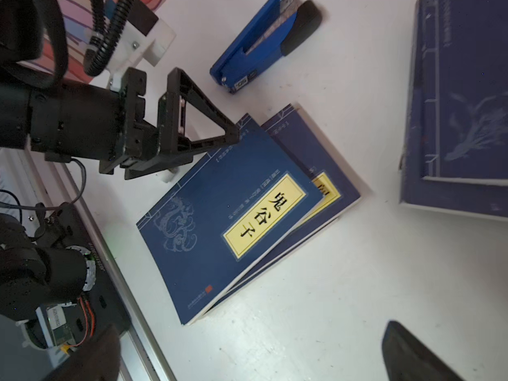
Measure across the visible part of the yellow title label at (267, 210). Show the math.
Real span ≈ 9.5 cm
Opposite edges: (230, 247), (296, 183)
Apparent span = √((296 - 230)² + (247 - 183)²) = 92 px
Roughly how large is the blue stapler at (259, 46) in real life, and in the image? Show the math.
Real span ≈ 14.3 cm
Opposite edges: (221, 85), (303, 2)
Apparent span = √((303 - 221)² + (85 - 2)²) = 117 px
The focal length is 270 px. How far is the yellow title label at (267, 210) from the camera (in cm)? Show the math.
Distance from the camera = focal length × real span / apparent span = 270 × 9.5 / 92 = 27.9 cm
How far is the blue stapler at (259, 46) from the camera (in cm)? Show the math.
Distance from the camera = focal length × real span / apparent span = 270 × 14.3 / 117 = 33.0 cm
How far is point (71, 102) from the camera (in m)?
0.205
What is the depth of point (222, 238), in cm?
30.2
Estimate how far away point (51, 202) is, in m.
0.421
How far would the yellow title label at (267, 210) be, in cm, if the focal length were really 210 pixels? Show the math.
Distance from the camera = focal length × real span / apparent span = 210 × 9.5 / 92 = 21.7 cm
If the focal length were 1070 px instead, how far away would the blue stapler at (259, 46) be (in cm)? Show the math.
Distance from the camera = focal length × real span / apparent span = 1070 × 14.3 / 117 = 130.8 cm
